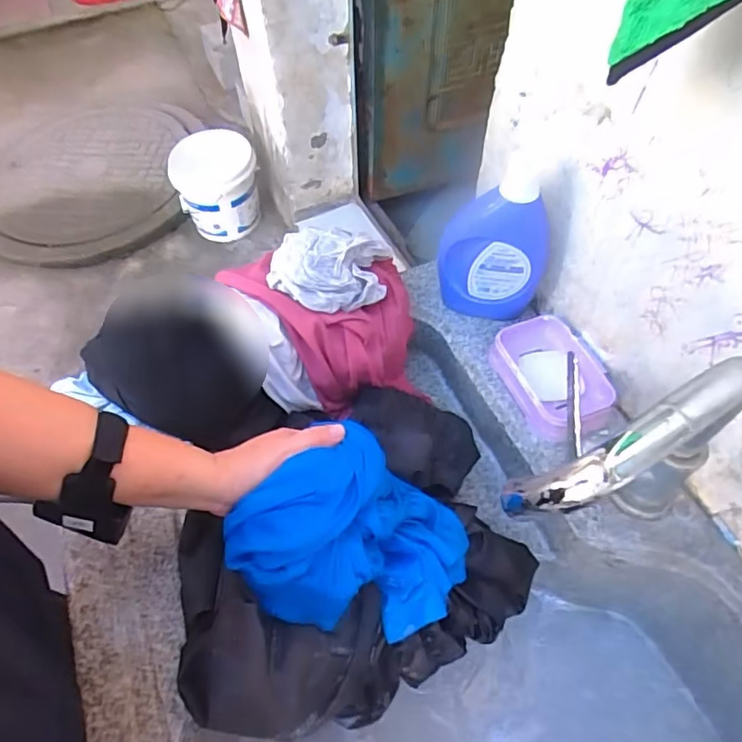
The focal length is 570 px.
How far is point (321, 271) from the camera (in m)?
0.55
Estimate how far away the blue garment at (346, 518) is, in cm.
44.1
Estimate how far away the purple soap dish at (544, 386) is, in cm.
57.6
